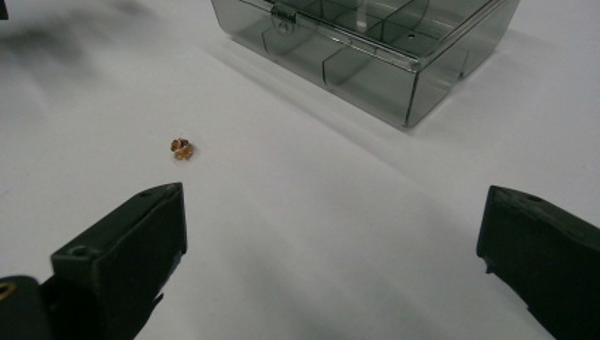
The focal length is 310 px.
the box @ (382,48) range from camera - 15.5 centimeters
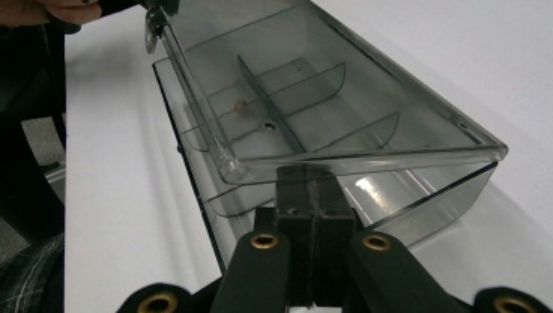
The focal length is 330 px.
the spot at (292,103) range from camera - 23.4 centimeters
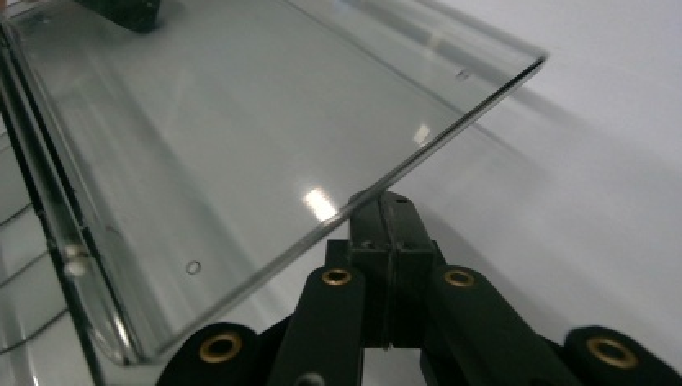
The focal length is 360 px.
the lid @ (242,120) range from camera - 15.2 centimeters
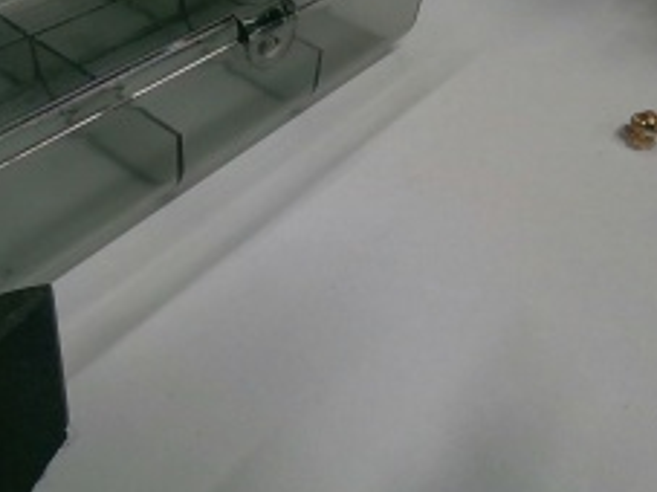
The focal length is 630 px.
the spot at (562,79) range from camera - 25.5 centimeters
